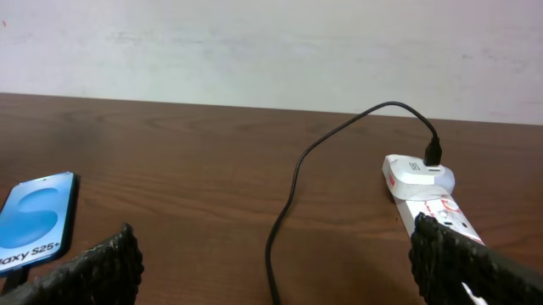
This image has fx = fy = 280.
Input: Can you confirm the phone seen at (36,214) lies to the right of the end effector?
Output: no
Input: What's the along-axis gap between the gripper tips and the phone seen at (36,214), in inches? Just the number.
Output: 7.4
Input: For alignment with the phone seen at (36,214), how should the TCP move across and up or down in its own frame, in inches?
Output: left: 10.9, down: 5.2
